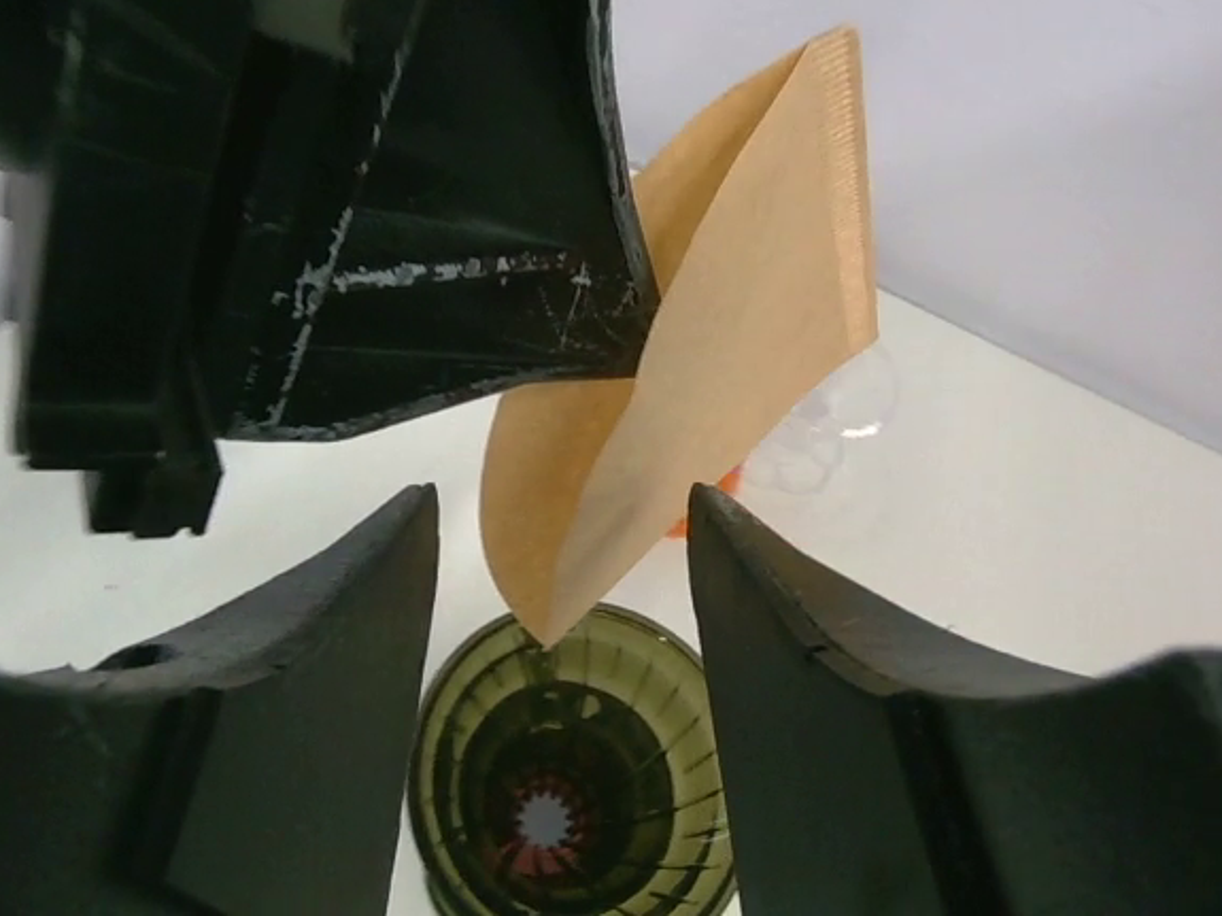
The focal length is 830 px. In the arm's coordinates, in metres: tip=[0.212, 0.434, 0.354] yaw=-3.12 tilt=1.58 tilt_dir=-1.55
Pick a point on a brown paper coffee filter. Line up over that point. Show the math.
Brown paper coffee filter: at (753, 202)
Where the gripper would land: (545, 581)
Gap right in the picture ≈ 0.027 m
Gap up in the picture ≈ 0.029 m
Picture right, in the arm's axes = (cos(yaw), sin(yaw)) = (cos(-3.12), sin(-3.12)) = (-1.000, -0.022)
Picture up, in the arm's axes = (-sin(yaw), cos(yaw)) = (0.022, -1.000)
Move = gap right · picture right + gap up · picture up = 0.027 · (-1.000, -0.022) + 0.029 · (0.022, -1.000) = (-0.026, -0.030) m
Goal = tip + move = (0.212, 0.434) + (-0.026, -0.030) = (0.186, 0.404) m
Distance to move = √((-0.026)² + (-0.030)²) = 0.040 m
Lined up before the move (within 0.02 m)? 0.040 ≥ 0.02, so no
